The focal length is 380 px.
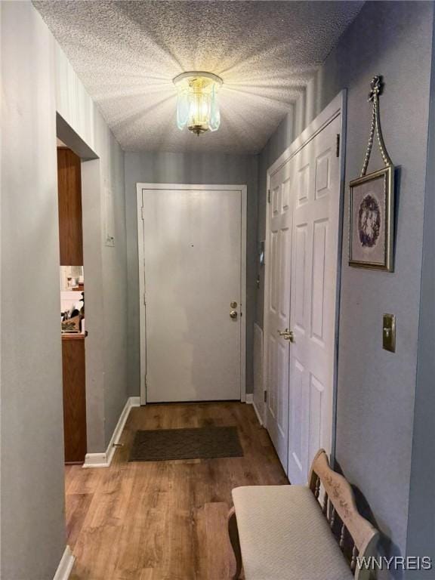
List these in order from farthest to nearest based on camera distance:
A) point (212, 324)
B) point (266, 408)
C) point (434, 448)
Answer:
1. point (212, 324)
2. point (266, 408)
3. point (434, 448)

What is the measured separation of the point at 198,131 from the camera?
6.89ft

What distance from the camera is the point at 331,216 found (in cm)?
169

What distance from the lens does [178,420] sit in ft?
10.8

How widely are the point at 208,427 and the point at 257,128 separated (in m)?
2.35

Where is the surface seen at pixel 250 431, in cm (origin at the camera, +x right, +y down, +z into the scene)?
(26, 114, 308)

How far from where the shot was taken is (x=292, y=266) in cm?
233

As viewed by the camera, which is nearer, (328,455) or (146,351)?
(328,455)

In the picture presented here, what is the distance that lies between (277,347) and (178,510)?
1183 millimetres

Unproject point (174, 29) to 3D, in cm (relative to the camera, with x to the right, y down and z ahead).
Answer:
(-17, -104, 152)

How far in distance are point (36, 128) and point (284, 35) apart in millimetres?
1053

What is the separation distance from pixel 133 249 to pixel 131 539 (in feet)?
7.44

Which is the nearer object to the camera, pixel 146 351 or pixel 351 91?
pixel 351 91

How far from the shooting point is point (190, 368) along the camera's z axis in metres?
3.60

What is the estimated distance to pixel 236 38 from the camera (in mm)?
1588

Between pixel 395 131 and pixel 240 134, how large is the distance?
6.07 feet

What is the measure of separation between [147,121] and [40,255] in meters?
1.52

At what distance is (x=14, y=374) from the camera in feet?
4.10

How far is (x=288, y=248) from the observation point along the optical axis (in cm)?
244

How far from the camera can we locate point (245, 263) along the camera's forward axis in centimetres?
356

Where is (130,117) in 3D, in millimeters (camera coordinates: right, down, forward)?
(-580, -1147, 2543)

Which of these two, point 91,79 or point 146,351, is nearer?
point 91,79

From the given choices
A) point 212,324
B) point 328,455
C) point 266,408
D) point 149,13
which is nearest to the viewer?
point 149,13
